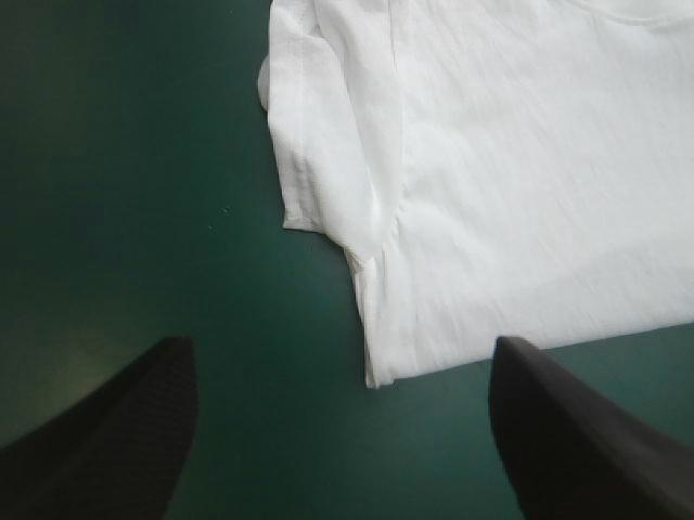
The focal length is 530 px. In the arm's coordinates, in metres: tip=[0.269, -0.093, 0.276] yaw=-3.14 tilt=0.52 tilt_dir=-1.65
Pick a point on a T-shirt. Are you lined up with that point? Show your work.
T-shirt: pixel (490, 152)
Going straight down, the gripper lands at: (331, 338)
Offset right in the picture ≈ 0.103 m
Offset up in the picture ≈ 0.113 m
Picture right, in the arm's axes = (cos(yaw), sin(yaw)) = (cos(-3.14), sin(-3.14)) = (-1.000, -0.002)
Picture up, in the arm's axes = (-sin(yaw), cos(yaw)) = (0.002, -1.000)
Move = offset right × picture right + offset up × picture up = 0.103 × (-1.000, -0.002) + 0.113 × (0.002, -1.000) = (-0.103, -0.113) m
Target = tip + move = (0.269, -0.093) + (-0.103, -0.113) = (0.166, -0.206) m
Distance to move = √((-0.103)² + (-0.113)²) = 0.153 m
Lined up (within 0.02 m)? 0.153 ≥ 0.02, so no
